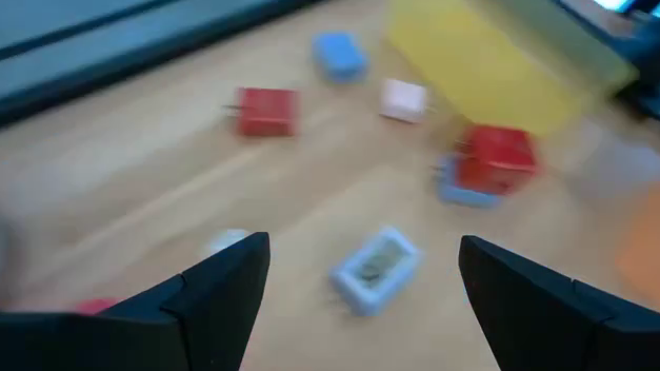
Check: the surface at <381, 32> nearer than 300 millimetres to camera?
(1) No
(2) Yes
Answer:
(1) No
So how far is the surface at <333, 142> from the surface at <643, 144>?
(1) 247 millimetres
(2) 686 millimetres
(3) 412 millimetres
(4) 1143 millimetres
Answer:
(3) 412 millimetres
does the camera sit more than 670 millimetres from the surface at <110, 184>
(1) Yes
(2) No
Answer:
(2) No
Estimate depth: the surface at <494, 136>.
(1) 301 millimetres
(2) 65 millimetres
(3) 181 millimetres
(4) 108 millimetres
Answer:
(1) 301 millimetres
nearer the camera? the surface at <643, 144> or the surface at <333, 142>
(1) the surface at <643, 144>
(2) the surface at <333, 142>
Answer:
(2) the surface at <333, 142>
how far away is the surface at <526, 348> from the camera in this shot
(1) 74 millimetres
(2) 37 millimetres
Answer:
(1) 74 millimetres
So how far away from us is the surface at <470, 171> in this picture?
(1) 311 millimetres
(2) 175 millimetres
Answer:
(1) 311 millimetres
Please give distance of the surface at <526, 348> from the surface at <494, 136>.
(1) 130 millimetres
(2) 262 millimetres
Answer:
(2) 262 millimetres
